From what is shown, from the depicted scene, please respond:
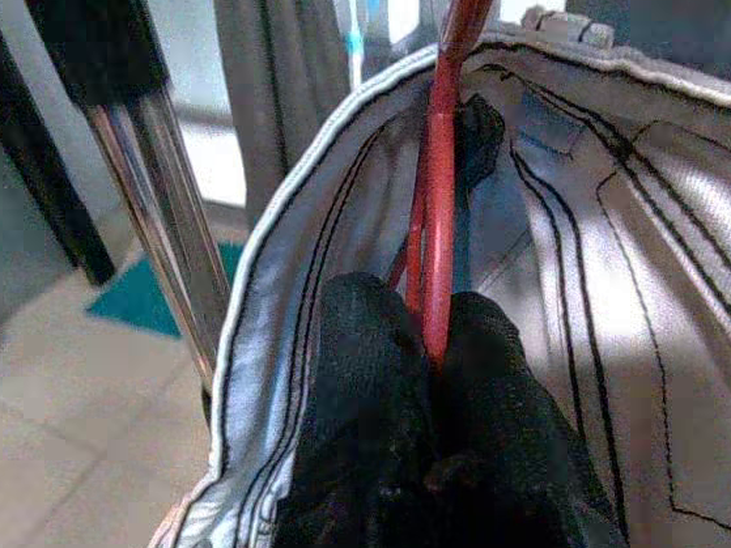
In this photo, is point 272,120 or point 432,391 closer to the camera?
point 432,391

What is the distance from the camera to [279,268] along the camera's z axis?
9.7 cm

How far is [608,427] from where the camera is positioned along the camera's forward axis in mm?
110

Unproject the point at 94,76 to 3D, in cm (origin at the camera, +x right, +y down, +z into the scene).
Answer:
(-6.1, -4.5, 12.0)

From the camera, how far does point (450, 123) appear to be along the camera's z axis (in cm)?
7.9

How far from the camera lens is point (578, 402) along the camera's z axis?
114 millimetres

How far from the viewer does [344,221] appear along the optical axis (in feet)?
0.338

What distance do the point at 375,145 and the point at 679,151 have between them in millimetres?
53

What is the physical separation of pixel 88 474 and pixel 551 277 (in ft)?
3.594

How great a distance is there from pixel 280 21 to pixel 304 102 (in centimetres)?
13.6

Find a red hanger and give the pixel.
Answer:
[447,130]

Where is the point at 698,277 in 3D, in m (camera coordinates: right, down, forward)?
(0.058, 0.001, 0.089)

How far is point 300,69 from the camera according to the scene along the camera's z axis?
2.973 ft

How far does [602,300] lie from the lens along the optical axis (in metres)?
0.107

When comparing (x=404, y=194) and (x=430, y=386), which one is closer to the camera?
(x=430, y=386)

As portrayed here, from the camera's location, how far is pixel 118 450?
1.012 m

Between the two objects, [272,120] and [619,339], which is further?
[272,120]

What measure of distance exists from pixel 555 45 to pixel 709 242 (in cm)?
4.1
